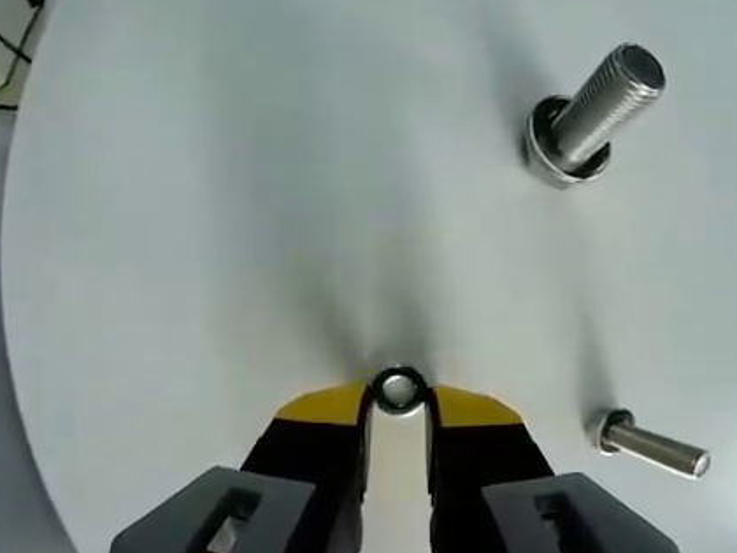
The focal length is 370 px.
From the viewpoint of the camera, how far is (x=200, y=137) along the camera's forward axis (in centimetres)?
14.4

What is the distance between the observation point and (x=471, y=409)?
0.093 meters

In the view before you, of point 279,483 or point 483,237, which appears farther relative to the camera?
point 483,237

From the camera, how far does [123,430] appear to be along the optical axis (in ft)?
0.436

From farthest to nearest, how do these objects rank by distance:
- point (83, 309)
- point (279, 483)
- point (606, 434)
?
1. point (83, 309)
2. point (606, 434)
3. point (279, 483)

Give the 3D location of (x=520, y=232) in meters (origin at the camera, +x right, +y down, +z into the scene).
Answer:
(0.059, -0.016, 0.135)

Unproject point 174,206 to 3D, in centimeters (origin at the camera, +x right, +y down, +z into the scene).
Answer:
(-8.3, -2.7, 14.1)

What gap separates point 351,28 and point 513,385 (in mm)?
170

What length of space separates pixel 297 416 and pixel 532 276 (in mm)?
98

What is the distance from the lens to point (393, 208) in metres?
0.138

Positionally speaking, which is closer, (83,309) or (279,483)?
(279,483)

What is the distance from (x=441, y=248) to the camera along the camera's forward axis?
13.6 cm

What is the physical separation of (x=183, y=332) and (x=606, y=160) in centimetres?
17.9

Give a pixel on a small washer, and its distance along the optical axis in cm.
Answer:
(400, 392), 13.0 cm

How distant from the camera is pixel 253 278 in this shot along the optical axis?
137 millimetres

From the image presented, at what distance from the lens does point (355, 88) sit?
14.3cm

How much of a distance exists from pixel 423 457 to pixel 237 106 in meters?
0.163

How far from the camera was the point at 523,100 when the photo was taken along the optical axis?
140 mm
